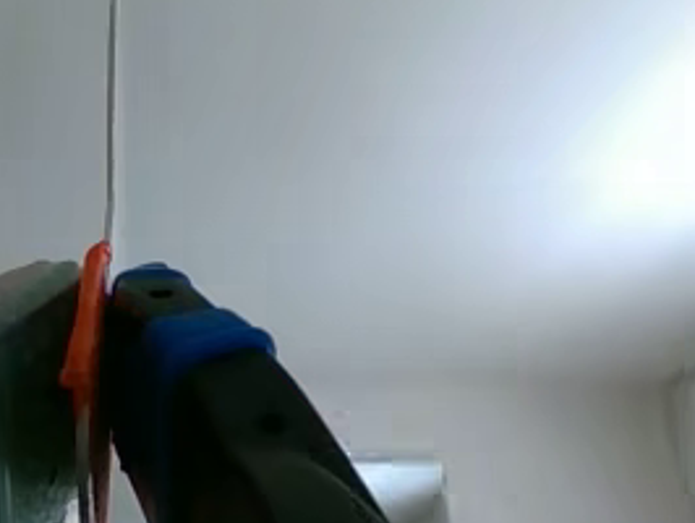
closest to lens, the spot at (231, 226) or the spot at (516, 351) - The spot at (231, 226)
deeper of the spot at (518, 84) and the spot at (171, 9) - The spot at (518, 84)
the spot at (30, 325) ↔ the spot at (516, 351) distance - 2.90 m
